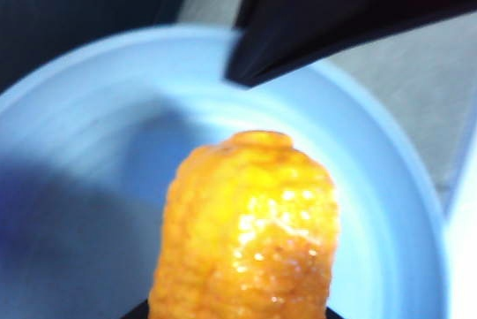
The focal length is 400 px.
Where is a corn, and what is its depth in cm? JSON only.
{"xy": [241, 284], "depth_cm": 8.0}
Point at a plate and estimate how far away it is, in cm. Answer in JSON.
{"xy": [47, 221], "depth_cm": 15.5}
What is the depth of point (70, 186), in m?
0.163
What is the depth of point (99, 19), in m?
0.218
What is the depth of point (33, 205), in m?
0.150
